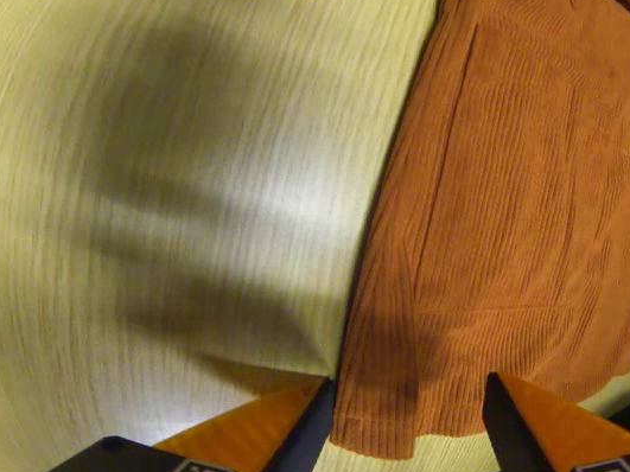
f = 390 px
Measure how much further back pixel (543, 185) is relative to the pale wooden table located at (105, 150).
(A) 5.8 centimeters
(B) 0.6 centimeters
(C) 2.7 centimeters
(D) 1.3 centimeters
(A) 5.8 centimeters

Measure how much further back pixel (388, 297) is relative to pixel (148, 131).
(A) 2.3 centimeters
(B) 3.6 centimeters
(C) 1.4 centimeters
(B) 3.6 centimeters

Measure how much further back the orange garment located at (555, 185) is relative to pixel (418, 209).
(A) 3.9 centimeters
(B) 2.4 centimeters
(B) 2.4 centimeters

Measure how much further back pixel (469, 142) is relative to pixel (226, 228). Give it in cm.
2.1 centimeters.

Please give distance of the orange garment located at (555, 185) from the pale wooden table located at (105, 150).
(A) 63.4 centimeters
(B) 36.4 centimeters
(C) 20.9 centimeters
(C) 20.9 centimeters

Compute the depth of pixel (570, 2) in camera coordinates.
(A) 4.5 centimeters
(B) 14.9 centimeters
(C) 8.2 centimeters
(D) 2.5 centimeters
(B) 14.9 centimeters

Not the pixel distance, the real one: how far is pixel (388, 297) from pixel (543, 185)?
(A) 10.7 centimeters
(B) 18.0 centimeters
(A) 10.7 centimeters

